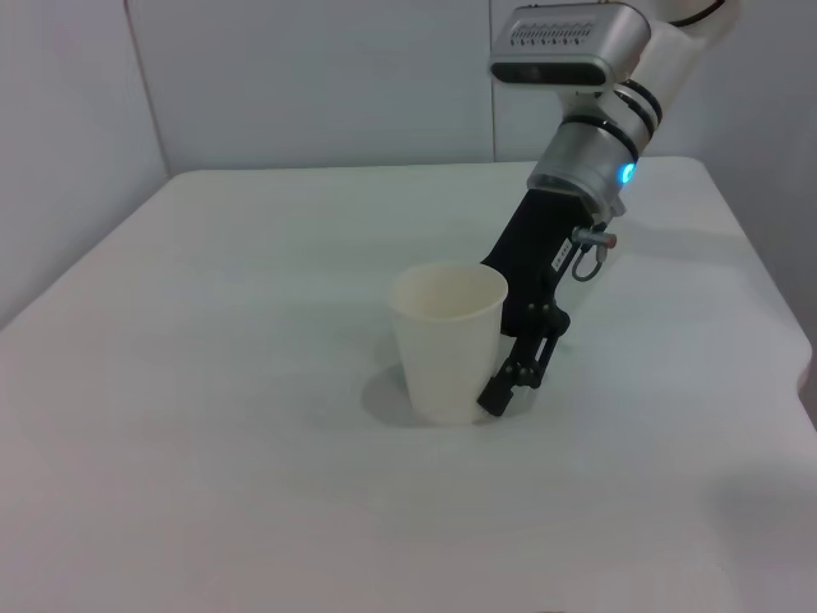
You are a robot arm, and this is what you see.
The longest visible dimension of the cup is 0.098 m.
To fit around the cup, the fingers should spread 0.059 m.
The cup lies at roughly 0.465 m from the camera.
